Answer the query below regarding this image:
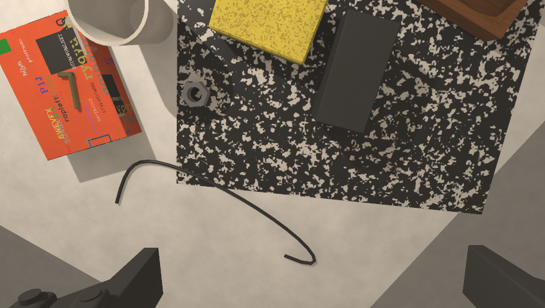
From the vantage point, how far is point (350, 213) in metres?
0.35

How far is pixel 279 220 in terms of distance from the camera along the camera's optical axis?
362 millimetres

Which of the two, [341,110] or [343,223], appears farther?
[343,223]

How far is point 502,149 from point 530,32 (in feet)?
0.40

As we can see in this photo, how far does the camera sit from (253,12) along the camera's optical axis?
269 millimetres

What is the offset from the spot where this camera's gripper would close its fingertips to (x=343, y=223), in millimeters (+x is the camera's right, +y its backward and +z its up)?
(75, -259, -46)

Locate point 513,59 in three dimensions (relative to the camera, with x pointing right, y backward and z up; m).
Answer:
(0.251, -0.303, 0.099)

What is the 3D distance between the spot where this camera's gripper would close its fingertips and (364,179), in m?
0.26

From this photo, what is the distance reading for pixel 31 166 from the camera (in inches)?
14.14

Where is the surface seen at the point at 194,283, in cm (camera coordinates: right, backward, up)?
(-10.4, -39.1, -17.5)

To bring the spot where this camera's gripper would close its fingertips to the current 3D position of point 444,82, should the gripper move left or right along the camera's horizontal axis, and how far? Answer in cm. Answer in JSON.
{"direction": "right", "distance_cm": 17.1}

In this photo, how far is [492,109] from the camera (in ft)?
1.04

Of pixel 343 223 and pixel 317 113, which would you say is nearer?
pixel 317 113

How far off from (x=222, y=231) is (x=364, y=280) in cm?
19.4

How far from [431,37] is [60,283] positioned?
1.66 m

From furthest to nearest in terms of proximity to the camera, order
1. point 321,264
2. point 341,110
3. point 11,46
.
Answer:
point 321,264
point 11,46
point 341,110

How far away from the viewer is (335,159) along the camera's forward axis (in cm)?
33.9

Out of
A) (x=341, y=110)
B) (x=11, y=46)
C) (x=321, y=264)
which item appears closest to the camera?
(x=341, y=110)

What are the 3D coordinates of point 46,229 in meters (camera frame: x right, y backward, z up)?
(-0.297, -0.381, -0.100)

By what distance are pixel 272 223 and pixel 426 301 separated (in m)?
1.23

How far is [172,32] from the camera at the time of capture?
0.31 meters

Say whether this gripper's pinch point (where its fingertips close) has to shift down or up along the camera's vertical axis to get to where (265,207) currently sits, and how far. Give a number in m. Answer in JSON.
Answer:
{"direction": "down", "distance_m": 0.026}

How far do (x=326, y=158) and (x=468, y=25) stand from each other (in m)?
0.19

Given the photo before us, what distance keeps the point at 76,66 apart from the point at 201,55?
0.408 ft

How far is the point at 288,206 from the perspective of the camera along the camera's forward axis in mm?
357

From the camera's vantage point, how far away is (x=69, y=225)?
0.38 m
